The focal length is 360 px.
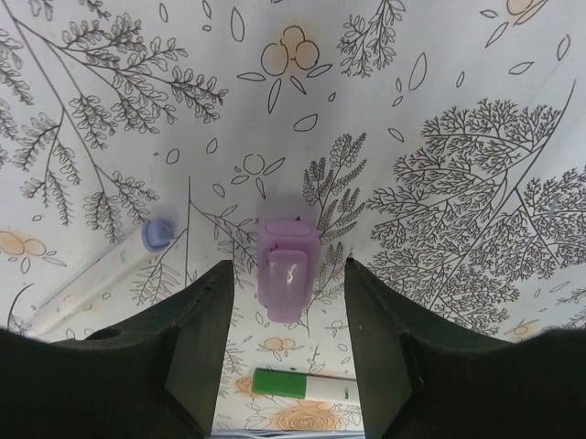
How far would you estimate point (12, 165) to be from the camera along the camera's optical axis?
0.131 m

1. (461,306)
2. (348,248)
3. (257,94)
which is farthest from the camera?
(461,306)

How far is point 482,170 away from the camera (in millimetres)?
132

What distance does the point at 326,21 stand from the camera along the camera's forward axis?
10.4 centimetres

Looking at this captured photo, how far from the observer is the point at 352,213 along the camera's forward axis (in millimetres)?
143

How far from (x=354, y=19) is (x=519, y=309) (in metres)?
0.157

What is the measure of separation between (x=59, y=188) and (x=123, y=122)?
41mm

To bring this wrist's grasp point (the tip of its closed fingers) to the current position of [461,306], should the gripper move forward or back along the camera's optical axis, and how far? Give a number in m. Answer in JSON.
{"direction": "forward", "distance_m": 0.026}

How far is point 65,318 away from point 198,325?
114mm

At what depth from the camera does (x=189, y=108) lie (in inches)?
4.68

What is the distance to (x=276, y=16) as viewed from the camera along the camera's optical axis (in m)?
0.103

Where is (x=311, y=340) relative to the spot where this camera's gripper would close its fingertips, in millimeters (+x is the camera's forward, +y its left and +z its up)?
(41, -11, -43)

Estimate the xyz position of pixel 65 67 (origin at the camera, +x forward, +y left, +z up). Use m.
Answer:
(0.111, 0.071, 0.049)

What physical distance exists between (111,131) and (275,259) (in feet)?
0.239

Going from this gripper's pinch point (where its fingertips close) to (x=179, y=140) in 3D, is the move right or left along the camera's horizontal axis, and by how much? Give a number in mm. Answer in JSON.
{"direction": "left", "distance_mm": 39}

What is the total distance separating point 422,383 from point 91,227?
0.139m

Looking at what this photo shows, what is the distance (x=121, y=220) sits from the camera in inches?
5.72

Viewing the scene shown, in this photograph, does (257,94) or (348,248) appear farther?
(348,248)

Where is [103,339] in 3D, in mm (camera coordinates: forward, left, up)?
(70, 37, -23)

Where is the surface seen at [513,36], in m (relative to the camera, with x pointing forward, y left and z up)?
(0.106, -0.066, 0.056)

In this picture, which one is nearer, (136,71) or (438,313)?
(136,71)

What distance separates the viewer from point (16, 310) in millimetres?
177

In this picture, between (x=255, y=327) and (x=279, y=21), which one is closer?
(x=279, y=21)

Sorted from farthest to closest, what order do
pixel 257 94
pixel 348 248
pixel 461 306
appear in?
pixel 461 306
pixel 348 248
pixel 257 94

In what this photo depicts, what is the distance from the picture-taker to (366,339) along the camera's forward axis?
0.346ft

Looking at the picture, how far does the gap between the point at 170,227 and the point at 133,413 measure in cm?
9.4

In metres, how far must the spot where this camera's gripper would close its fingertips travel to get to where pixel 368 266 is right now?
0.036
